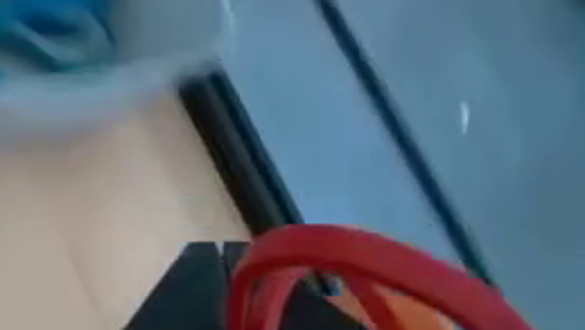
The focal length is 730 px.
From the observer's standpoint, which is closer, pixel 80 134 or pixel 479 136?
pixel 80 134

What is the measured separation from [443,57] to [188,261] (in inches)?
81.95

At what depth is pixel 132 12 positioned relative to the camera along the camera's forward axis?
0.360 meters

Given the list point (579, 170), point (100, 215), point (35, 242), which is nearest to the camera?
point (35, 242)

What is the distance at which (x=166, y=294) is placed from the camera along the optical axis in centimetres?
8.5

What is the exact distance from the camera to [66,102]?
274 mm

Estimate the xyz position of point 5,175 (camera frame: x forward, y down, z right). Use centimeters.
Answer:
(31.3, 0.5, -12.8)

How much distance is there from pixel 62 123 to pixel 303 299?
0.243 meters

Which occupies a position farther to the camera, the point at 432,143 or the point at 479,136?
the point at 479,136

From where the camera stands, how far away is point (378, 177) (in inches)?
69.98

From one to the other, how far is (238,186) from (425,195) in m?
1.518

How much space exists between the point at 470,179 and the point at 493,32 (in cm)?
54.4

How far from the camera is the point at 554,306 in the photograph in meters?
2.056

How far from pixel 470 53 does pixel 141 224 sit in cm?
196.7

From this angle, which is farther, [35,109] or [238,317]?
[35,109]

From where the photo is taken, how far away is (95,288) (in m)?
0.323

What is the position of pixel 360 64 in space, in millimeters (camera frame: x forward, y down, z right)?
(1871, -246, 155)

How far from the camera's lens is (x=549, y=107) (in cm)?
237.4

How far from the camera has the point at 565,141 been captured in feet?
7.754

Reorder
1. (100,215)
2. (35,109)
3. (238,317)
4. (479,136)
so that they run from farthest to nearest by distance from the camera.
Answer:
(479,136)
(100,215)
(35,109)
(238,317)

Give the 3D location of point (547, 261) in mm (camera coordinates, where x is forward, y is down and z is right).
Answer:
(2102, 252, 650)

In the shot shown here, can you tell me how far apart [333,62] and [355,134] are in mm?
185

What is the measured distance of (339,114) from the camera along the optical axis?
1768 millimetres
